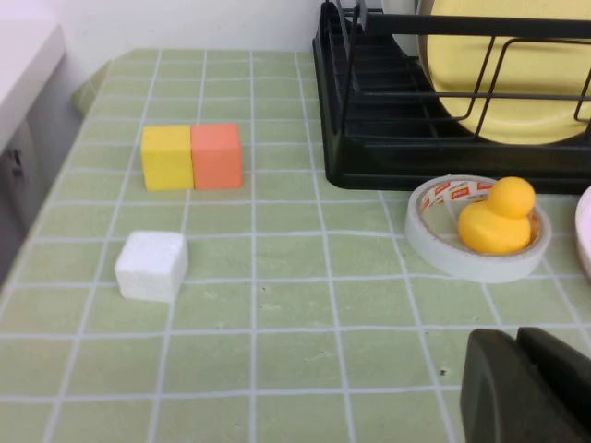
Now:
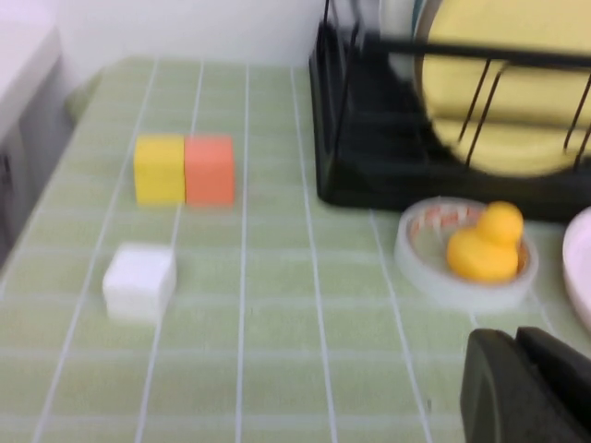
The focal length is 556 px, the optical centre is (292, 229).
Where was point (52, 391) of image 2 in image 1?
[69, 373]
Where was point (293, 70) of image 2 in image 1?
[297, 54]
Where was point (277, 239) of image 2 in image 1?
[286, 220]
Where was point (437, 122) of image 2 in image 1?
[444, 98]
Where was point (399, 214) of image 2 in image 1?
[409, 191]
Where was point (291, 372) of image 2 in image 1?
[304, 347]
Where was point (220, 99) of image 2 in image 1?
[225, 86]
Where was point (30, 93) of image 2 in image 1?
[38, 89]
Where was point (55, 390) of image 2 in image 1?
[72, 372]
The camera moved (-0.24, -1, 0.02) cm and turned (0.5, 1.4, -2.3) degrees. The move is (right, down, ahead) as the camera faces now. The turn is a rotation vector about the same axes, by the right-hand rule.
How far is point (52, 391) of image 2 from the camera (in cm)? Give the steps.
Same point in image 1: (69, 373)
Lens distortion: small
Corrected for the turn = (69, 373) rotated by (-0.5, -1.4, 2.3) degrees = (47, 370)
Parallax in y = 370 − 391 = -21 px
Pixels from centre = 370 − 229 = 141 px
Depth = (focal length × move down − pixels from centre × move ahead) ÷ parallax = (556 × (-1) − 141 × 0.02) ÷ (-21) = (-556 − 2.82) ÷ (-21) = -558.82 ÷ (-21) = 26.6 cm
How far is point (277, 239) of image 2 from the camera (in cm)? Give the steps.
Same point in image 1: (286, 220)
Lens distortion: small
Corrected for the turn = (286, 220) rotated by (-0.5, -1.4, 2.3) degrees = (273, 224)
Parallax in y = 224 − 239 = -15 px
Pixels from centre = 224 − 229 = -5 px
Depth = (focal length × move down − pixels from centre × move ahead) ÷ parallax = (556 × (-1) − (-5) × 0.02) ÷ (-15) = (-556 − (-0.1)) ÷ (-15) = -555.9 ÷ (-15) = 37.1 cm
